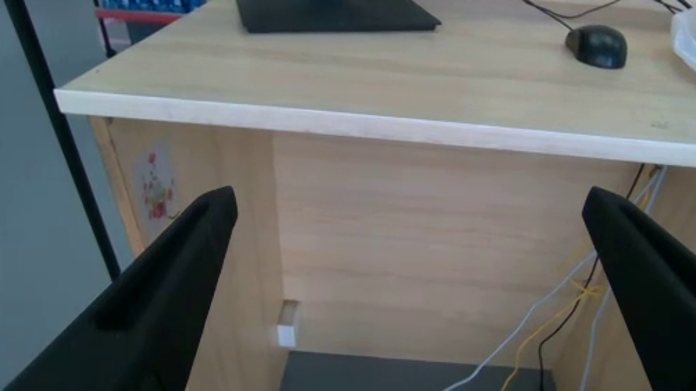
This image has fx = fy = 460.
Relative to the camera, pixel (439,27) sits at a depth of 57 cm.
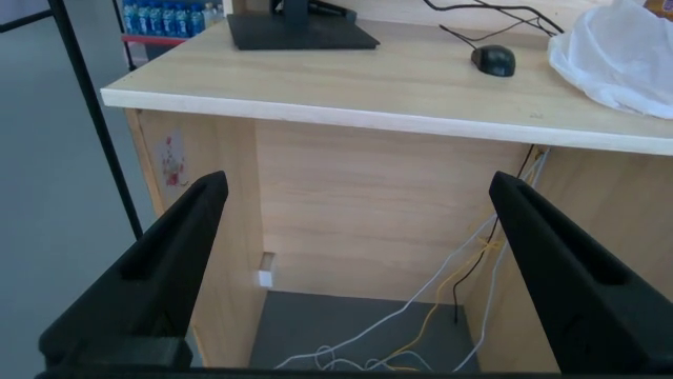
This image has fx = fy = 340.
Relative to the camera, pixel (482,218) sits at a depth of 105 cm.
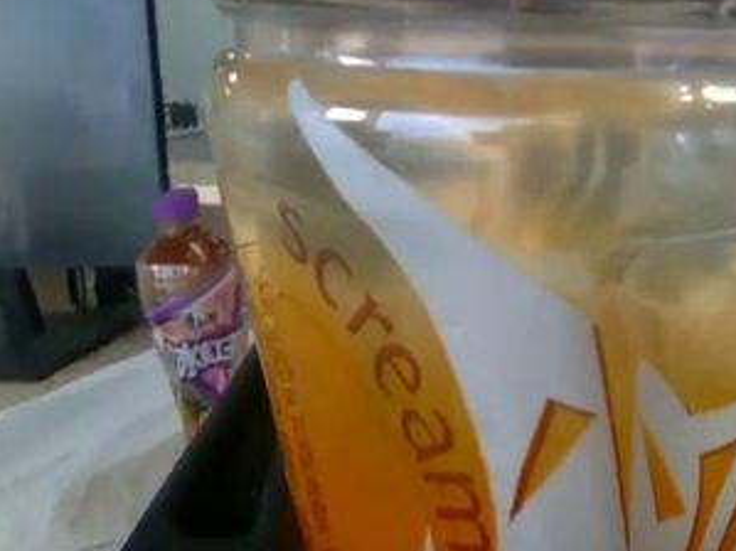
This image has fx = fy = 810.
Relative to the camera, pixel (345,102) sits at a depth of 6 cm.
